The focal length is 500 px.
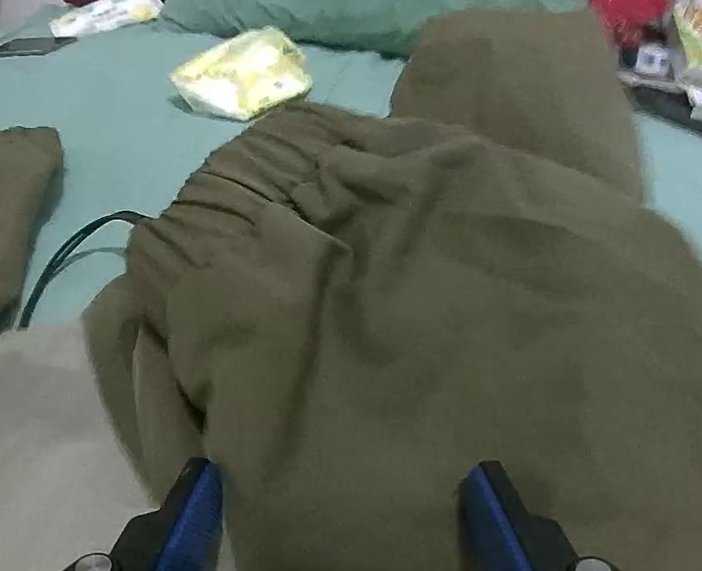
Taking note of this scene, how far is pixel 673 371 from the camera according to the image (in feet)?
0.320

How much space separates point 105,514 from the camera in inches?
4.75

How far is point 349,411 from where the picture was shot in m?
0.114

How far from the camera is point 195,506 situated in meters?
0.085

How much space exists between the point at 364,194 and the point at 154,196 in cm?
17.8

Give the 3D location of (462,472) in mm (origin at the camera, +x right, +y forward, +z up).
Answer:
(24, 102, -40)

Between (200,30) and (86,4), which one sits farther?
(86,4)

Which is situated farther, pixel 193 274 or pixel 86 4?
pixel 86 4

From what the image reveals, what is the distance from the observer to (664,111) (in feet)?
1.951

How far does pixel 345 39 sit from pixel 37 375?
1.736 ft

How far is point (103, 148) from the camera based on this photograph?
1.043 feet

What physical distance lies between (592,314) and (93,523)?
0.469ft

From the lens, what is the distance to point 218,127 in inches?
13.95

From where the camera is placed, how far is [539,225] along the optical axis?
0.117m

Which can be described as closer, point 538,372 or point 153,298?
point 538,372

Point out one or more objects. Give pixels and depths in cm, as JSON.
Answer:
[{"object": "olive coat", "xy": [431, 310], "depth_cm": 11.8}]

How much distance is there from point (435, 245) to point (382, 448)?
0.052 m

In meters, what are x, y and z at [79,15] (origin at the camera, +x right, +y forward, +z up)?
(-0.444, 0.665, 0.466)
